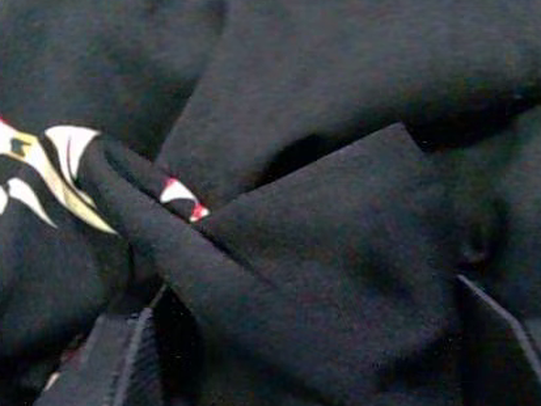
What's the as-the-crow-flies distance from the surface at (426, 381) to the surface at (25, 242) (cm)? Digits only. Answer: 7.5
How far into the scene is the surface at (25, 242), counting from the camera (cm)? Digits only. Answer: 9.5
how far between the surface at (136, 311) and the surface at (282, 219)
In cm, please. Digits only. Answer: 2.7
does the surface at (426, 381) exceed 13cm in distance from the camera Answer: No.
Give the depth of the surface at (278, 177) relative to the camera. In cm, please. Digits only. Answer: 9.5
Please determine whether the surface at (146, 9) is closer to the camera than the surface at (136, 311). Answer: No.
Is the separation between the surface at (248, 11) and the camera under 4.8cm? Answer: No.
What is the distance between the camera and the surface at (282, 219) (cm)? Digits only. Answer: 8.7
